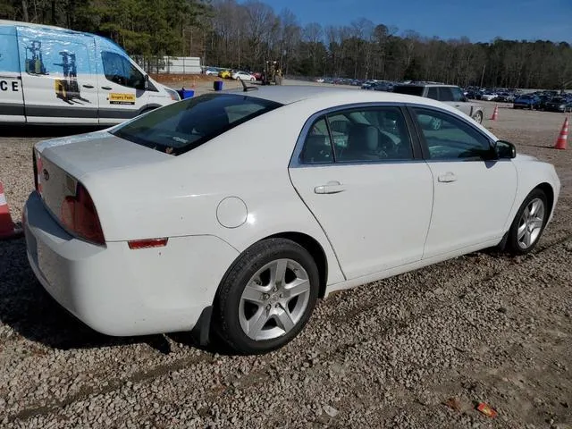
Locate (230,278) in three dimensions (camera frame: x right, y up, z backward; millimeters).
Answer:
(-300, -344, -2559)

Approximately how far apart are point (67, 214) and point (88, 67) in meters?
9.04

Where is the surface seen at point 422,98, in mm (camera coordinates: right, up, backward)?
(1047, 889, -3654)

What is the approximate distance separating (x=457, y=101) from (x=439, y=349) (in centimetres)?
1752

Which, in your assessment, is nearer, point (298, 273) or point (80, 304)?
point (80, 304)

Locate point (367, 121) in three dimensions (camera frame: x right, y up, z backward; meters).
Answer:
(0.57, 0.64, -3.31)

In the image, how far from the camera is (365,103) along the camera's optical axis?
331 cm

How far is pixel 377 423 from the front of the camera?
2391 millimetres

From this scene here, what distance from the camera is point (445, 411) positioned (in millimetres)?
2502

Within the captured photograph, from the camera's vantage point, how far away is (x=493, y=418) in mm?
2469

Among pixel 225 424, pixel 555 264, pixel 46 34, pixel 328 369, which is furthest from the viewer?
pixel 46 34

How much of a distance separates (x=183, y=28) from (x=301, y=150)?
66.6 meters

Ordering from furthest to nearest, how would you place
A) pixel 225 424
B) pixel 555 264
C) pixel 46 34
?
pixel 46 34, pixel 555 264, pixel 225 424

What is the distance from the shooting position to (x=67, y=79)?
10125mm

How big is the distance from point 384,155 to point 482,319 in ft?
4.60

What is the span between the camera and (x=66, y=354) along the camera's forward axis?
2.76 meters

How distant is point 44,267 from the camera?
2.58 meters

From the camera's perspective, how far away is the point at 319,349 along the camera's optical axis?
9.79 feet

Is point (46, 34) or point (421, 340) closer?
point (421, 340)

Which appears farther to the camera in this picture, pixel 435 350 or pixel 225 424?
pixel 435 350

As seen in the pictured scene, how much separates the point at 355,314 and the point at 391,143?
4.13ft

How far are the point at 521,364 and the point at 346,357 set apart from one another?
1.10 m

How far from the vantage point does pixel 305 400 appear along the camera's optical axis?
2.52m
